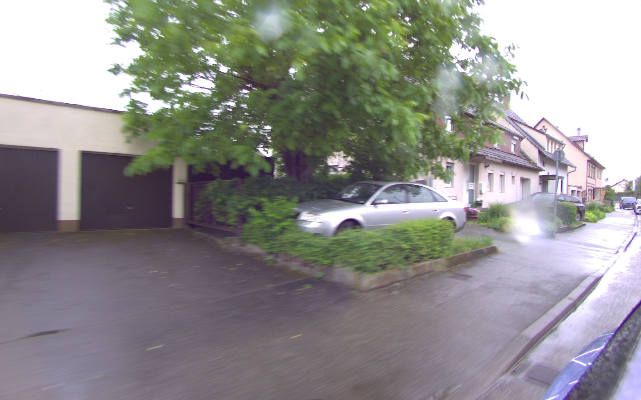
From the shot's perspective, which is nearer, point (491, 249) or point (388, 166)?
point (491, 249)

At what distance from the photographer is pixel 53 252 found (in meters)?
6.55

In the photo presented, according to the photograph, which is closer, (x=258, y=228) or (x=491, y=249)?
(x=258, y=228)

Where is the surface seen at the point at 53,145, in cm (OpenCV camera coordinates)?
(-692, -129, 873)

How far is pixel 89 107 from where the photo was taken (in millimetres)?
9121

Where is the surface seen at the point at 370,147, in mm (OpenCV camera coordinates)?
(1241, -1084, 7624)

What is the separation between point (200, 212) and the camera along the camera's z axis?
363 inches

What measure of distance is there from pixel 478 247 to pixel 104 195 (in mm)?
10013

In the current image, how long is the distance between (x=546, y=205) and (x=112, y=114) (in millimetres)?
17729

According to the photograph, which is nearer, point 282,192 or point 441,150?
point 282,192

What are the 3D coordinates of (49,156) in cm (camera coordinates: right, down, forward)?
(-713, -103, 885)

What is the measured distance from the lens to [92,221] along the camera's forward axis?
9.44m

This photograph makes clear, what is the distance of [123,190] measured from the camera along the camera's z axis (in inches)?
389

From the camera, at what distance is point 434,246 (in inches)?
234

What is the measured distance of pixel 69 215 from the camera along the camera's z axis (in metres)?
8.95

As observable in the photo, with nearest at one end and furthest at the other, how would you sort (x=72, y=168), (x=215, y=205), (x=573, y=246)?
(x=215, y=205) → (x=72, y=168) → (x=573, y=246)

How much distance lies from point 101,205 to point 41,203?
1.33 m

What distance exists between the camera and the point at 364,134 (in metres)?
6.65

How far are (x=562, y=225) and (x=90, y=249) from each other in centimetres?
1571

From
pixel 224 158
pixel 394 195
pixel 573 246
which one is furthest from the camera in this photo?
pixel 573 246

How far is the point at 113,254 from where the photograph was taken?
21.9 ft

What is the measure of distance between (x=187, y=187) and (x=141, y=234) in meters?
1.94

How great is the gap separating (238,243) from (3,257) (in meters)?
4.17
